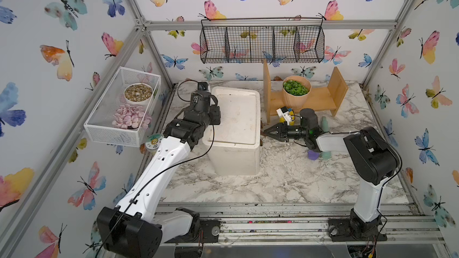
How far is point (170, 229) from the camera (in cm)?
53.6
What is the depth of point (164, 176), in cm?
44.6
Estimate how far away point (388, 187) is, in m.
0.852
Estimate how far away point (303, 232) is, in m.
0.760
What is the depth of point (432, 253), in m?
0.723
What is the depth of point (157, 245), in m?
0.440
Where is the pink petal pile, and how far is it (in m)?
(126, 116), 0.636 m
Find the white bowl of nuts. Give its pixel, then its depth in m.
(136, 93), 0.736 m
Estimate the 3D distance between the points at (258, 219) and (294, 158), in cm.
29.5
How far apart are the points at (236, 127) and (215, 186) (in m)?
0.295
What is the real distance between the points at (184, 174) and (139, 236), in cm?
53.6
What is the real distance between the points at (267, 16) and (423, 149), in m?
0.872
